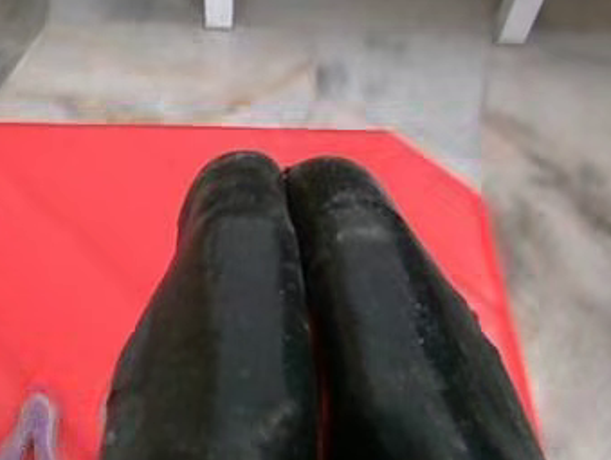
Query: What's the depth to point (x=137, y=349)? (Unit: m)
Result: 0.063 m
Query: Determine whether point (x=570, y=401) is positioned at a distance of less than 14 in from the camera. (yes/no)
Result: No
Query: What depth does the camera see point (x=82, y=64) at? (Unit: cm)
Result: 89.0 cm
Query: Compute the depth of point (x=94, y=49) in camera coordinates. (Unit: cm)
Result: 90.6 cm
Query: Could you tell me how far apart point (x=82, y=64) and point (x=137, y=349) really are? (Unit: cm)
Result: 89.7 cm
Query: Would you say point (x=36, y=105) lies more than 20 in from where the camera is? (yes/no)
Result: Yes
